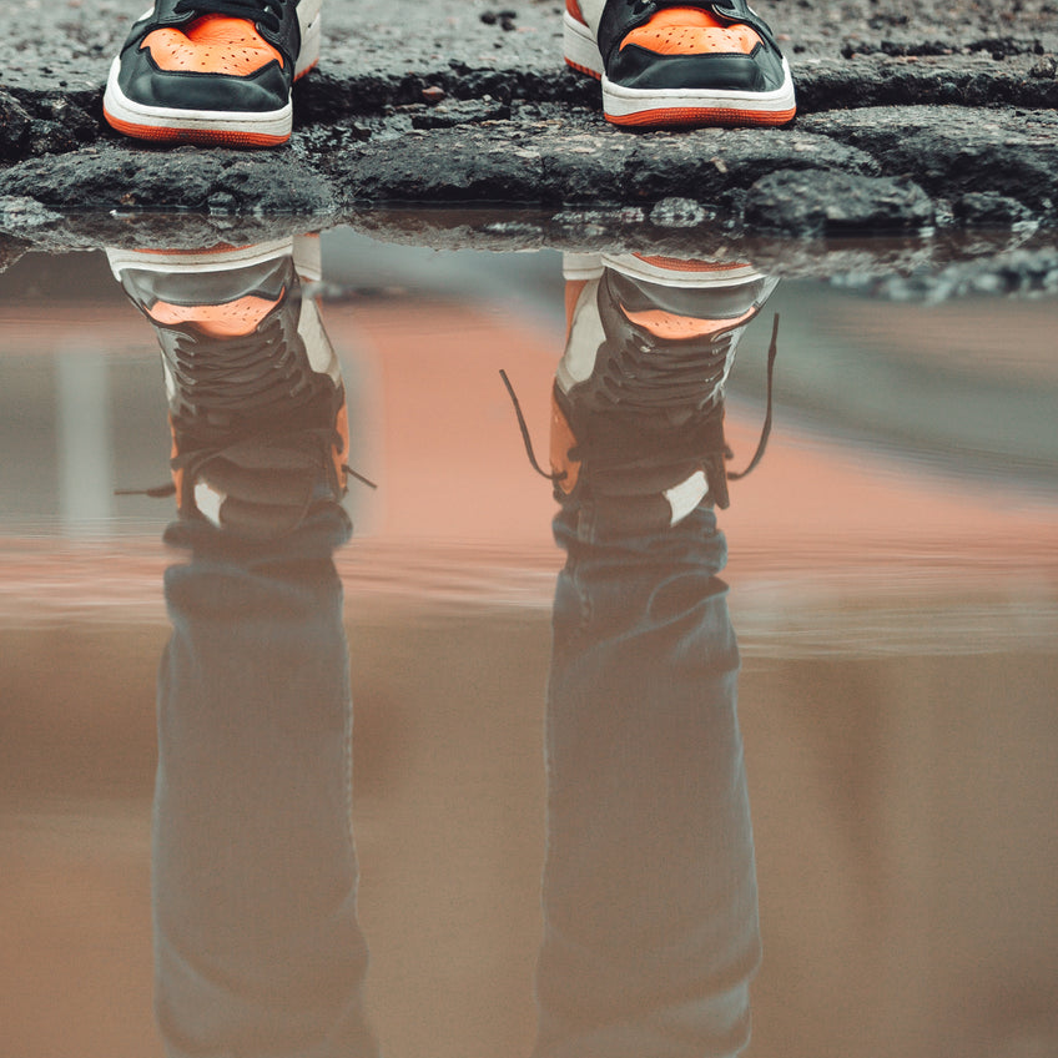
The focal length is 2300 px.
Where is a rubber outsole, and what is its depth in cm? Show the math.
Location: (669, 101)
Opposite edges: (564, 61), (791, 121)
Apparent size = √((791 - 564)² + (121 - 61)²) = 235 px
Real size ≈ 12.9 cm
Distance from the camera = focal length × real size / apparent size = 2300 × 12.9 / 235 = 126.3 cm
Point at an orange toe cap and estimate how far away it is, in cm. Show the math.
Location: (211, 46)
Opposite edges: (142, 45), (277, 49)
Apparent size = √((277 - 142)² + (49 - 45)²) = 135 px
Real size ≈ 7.4 cm
Distance from the camera = focal length × real size / apparent size = 2300 × 7.4 / 135 = 126.1 cm
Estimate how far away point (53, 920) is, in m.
0.72
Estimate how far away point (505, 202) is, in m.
1.23
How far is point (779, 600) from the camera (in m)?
0.84
